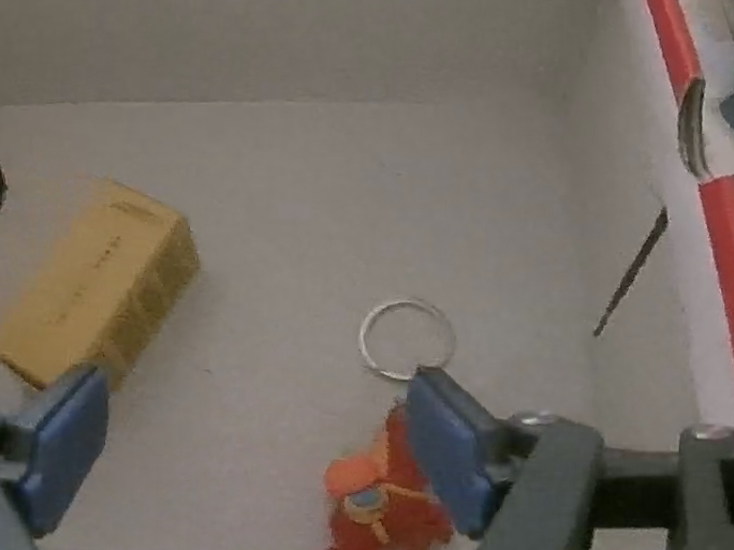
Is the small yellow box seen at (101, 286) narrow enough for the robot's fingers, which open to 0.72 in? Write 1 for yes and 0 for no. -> 0
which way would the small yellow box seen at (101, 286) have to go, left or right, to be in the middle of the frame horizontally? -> right
